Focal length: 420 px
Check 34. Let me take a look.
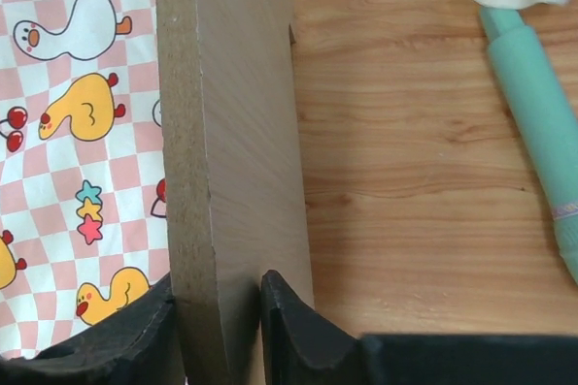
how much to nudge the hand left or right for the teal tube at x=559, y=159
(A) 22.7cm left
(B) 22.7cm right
(B) 22.7cm right

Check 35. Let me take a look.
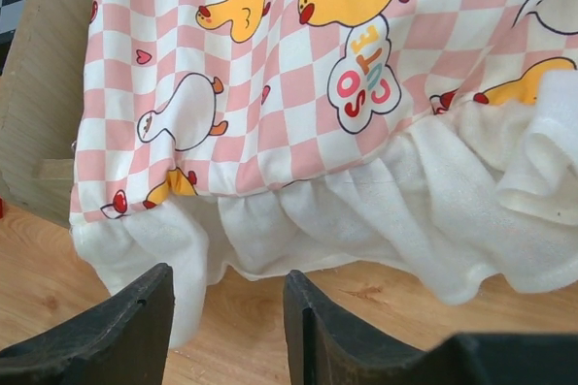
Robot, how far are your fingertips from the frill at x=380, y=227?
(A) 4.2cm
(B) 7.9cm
(B) 7.9cm

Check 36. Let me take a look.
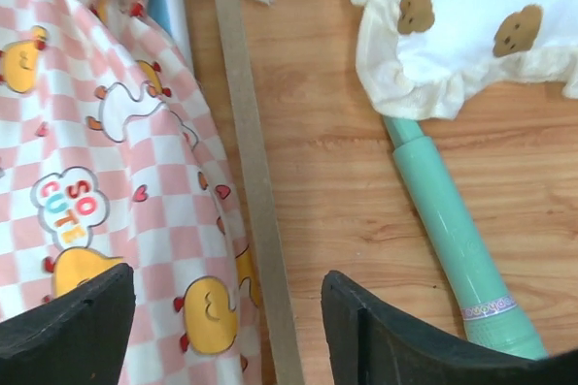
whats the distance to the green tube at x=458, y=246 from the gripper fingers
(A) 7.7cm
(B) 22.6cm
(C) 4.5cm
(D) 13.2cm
(B) 22.6cm

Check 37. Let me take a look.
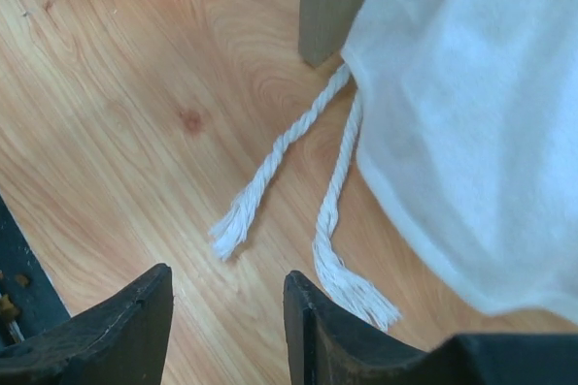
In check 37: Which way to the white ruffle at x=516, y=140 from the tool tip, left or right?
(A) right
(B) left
(A) right

